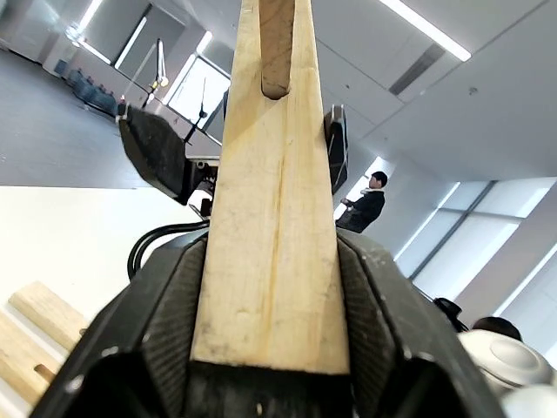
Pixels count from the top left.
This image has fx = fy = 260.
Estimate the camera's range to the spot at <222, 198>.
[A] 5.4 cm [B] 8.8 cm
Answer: B
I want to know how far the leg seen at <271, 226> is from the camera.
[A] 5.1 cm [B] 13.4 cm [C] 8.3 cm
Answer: C
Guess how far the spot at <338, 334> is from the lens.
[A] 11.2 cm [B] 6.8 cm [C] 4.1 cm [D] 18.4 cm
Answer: B
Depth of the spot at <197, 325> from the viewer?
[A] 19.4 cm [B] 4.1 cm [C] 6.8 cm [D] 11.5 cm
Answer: C
